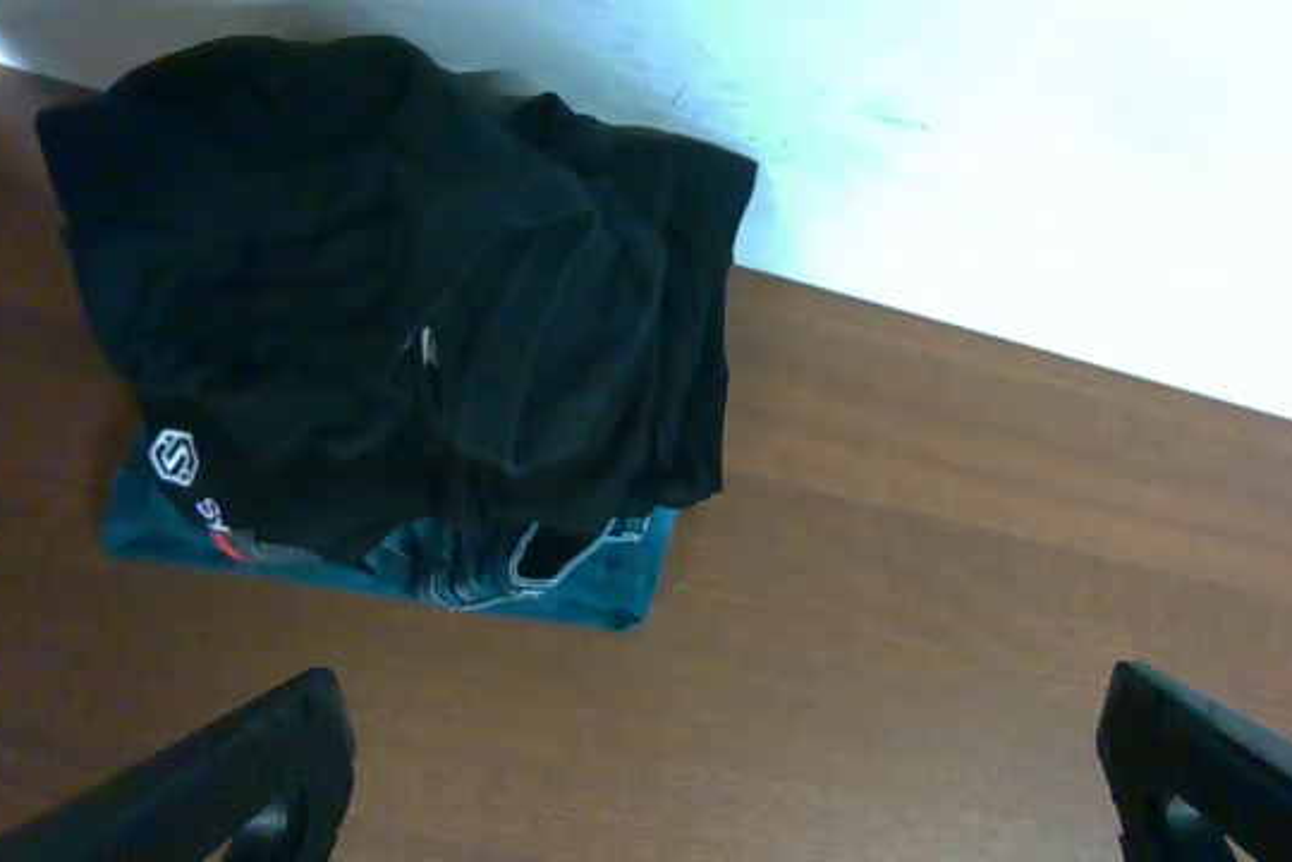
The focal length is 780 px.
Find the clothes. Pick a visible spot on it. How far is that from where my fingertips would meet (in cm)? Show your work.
Where the fingertips would meet: at (724, 708), depth: about 9.5 cm
Clothes: at (372, 243), depth: about 28.6 cm
Forward = object depth - fingertip depth = 28.6 - 9.5 = 19.1 cm
Right of the fingertips: about -13.3 cm
Down from the fingertips: about -10.4 cm
Straight-line distance = sqrt(forward^2 + right^2 + down^2) = sqrt(19.1^2 + (-13.3)^2 + (-10.4)^2) = 25.5 cm
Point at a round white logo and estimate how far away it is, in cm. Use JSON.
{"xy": [175, 456], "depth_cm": 31.3}
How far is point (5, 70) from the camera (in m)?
0.473
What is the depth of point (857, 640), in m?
0.487
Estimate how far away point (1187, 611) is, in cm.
54.8
